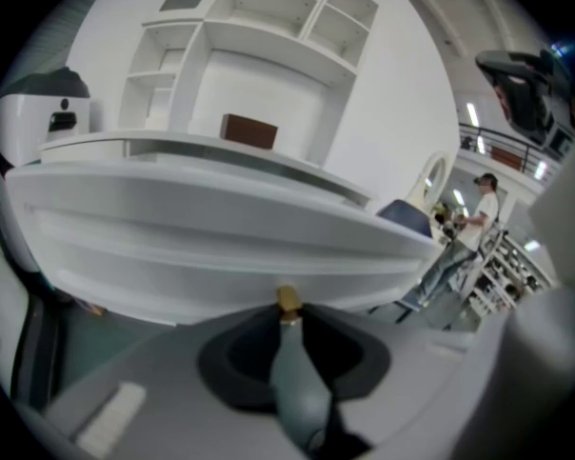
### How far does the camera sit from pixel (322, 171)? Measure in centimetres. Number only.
28.0

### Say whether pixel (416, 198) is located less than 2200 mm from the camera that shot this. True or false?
True

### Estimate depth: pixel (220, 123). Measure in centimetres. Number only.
60.3

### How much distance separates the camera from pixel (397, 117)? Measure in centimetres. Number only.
74.8

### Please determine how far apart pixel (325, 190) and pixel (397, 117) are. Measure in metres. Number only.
1.089

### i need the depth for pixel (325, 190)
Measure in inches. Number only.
14.9

